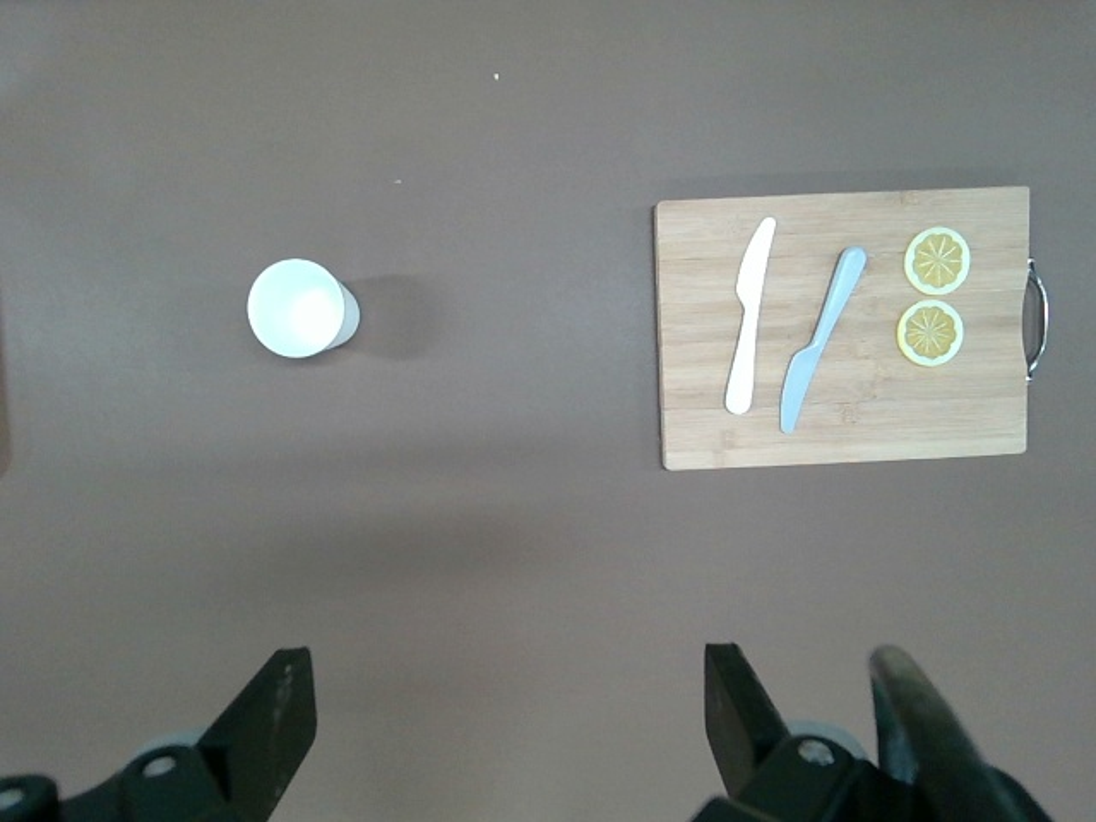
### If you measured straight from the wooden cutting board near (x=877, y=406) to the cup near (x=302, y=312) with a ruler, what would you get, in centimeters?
50.7 cm

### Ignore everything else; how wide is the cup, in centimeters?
7.8 cm

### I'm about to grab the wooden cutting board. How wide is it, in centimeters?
32.9 cm

